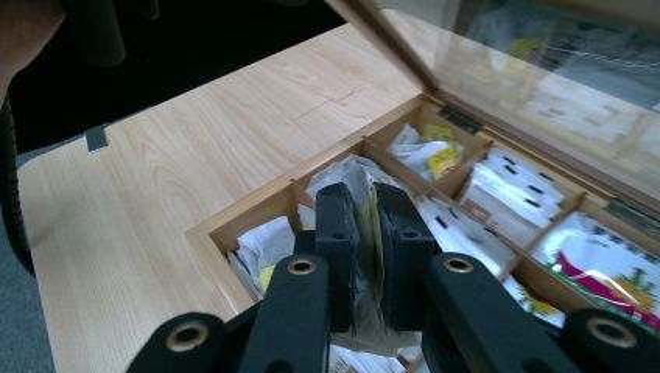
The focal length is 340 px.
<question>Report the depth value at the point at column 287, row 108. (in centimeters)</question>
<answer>42.3 centimeters</answer>
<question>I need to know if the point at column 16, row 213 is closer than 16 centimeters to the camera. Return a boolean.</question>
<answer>false</answer>
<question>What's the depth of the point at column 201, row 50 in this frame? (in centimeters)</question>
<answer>71.3 centimeters</answer>
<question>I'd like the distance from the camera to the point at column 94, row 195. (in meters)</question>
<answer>0.349 meters</answer>
